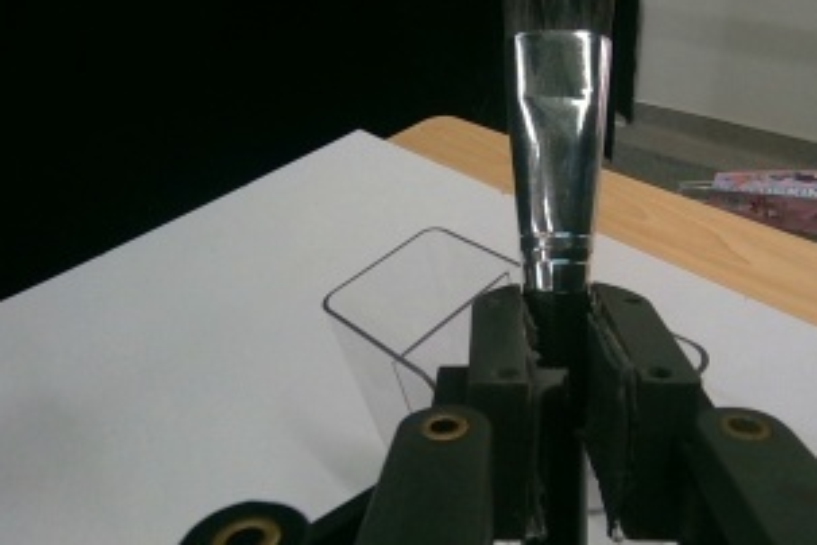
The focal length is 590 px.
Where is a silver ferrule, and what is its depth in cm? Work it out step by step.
Location: (559, 76)
Opposite edges: (560, 31), (560, 290)
Size in the image = 290 - 31 = 259 px
True size ≈ 4.0 cm
Depth = focal length × true size / size in the image = 590 × 4.0 / 259 = 9.1 cm
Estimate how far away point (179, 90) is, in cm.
89.6
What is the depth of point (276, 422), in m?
0.309
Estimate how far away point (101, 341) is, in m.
0.375
